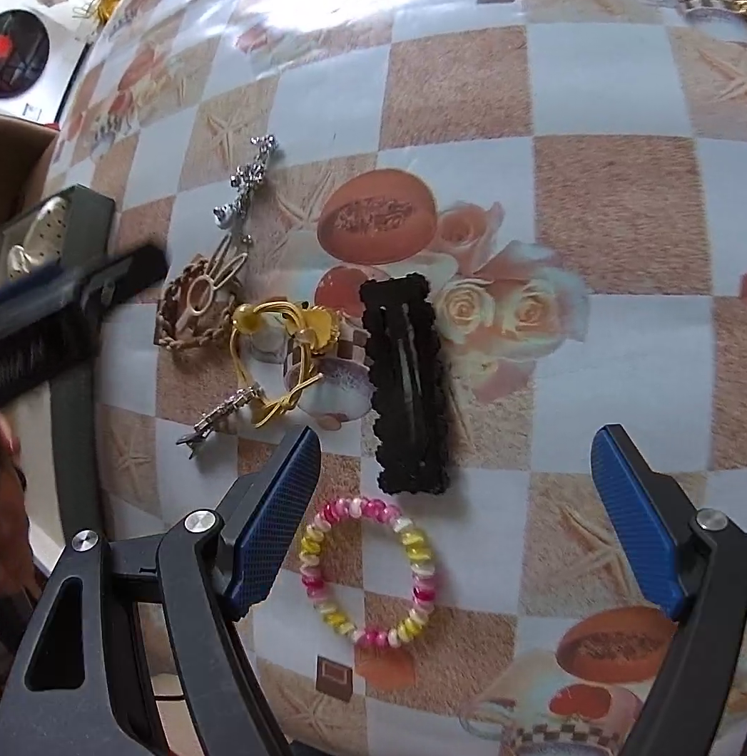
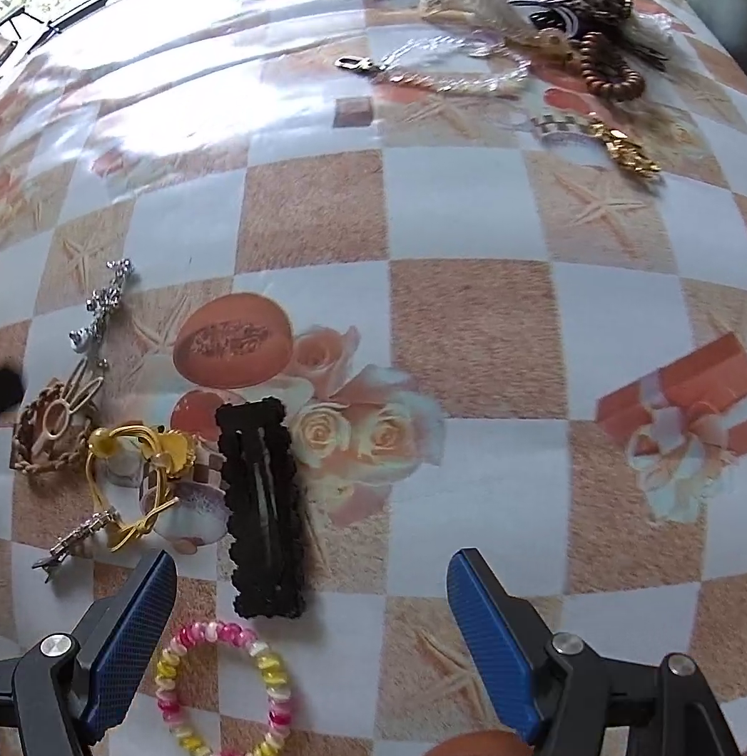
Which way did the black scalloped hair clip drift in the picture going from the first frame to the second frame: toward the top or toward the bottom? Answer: Toward the bottom
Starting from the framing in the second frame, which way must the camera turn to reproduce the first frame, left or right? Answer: Left
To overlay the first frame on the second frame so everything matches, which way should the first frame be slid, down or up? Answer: Down
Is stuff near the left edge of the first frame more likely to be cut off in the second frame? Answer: Yes
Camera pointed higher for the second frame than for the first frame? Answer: Yes
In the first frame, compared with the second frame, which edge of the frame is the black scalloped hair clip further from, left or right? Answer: Left
